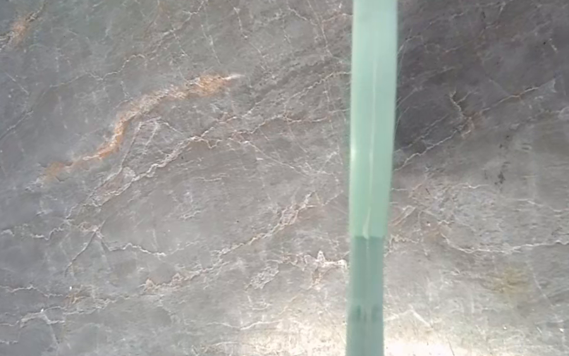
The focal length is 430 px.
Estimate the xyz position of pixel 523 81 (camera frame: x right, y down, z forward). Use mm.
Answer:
(119, -45, 194)

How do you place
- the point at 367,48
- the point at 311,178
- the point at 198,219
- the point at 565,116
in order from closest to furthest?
the point at 367,48
the point at 565,116
the point at 311,178
the point at 198,219

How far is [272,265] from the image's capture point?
10.36 inches

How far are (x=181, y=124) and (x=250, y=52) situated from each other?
0.063 metres

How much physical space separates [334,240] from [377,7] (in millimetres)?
168

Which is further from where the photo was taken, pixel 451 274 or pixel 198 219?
pixel 198 219

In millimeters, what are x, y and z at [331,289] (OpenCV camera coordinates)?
(30, 60, 247)

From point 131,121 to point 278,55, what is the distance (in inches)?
4.48

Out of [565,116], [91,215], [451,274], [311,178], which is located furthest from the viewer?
[91,215]

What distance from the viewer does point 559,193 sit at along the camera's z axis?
0.189 metres

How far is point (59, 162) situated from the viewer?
13.29 inches

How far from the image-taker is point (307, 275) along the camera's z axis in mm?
253

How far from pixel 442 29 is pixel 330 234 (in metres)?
0.122

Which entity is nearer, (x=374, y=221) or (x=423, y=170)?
(x=374, y=221)

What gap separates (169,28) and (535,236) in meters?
0.247

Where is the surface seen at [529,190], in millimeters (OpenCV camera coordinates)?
(123, 6, 195)

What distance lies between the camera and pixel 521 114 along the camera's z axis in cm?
19.5

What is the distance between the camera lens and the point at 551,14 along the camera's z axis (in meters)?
0.187

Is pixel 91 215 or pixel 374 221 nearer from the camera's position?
pixel 374 221

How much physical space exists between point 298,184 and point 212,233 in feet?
0.218

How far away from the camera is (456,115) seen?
210mm

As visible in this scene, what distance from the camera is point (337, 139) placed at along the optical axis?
0.790 feet

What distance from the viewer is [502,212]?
20.1 cm
